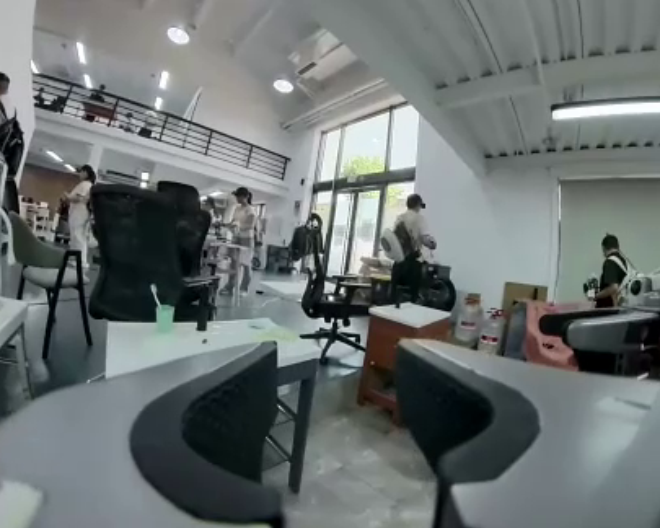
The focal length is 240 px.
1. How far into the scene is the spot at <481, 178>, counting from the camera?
about 3.43 m
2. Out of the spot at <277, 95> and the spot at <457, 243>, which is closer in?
the spot at <457, 243>
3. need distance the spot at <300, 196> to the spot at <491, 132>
about 5.33 m
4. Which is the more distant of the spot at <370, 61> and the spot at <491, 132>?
the spot at <491, 132>
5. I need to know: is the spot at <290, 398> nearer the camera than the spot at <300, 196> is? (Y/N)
Y
